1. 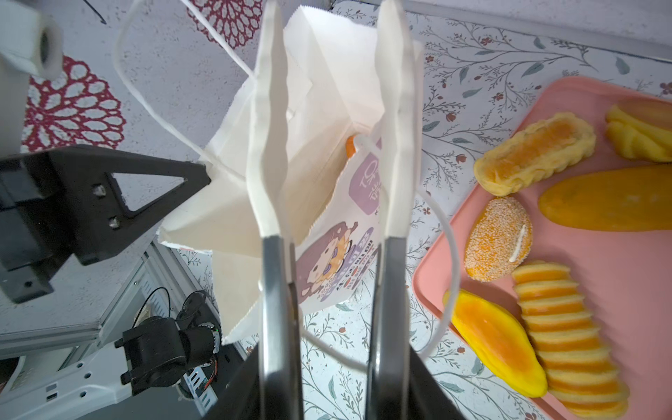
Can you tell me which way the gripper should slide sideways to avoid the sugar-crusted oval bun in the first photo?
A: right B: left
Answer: B
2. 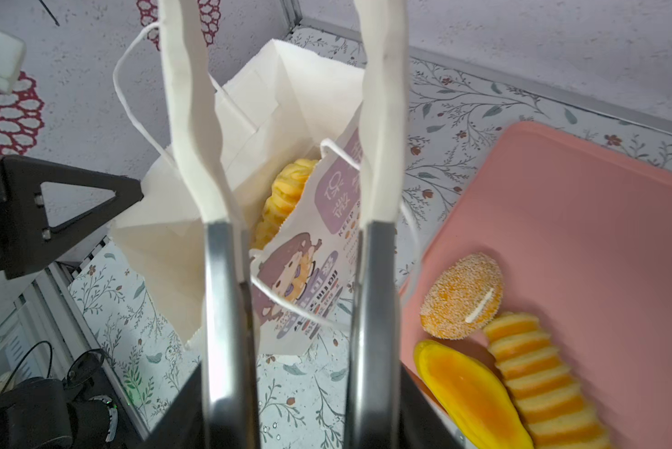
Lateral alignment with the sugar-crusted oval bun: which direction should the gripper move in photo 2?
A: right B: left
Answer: A
